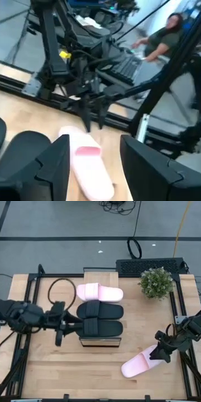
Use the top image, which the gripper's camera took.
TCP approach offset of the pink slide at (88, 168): 33.3 centimeters
